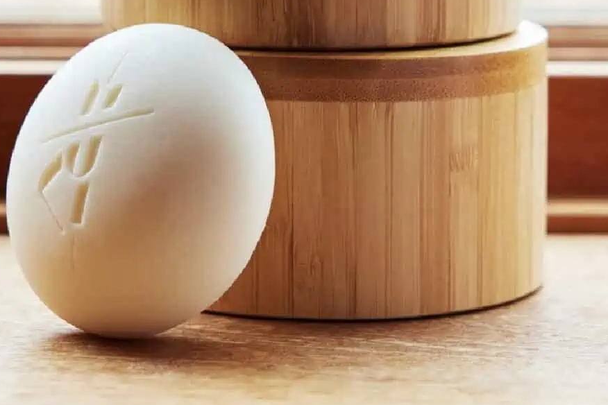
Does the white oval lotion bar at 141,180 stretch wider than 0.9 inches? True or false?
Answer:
true
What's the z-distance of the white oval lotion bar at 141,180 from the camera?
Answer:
17.6 inches
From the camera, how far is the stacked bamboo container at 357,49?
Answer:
19.0 inches
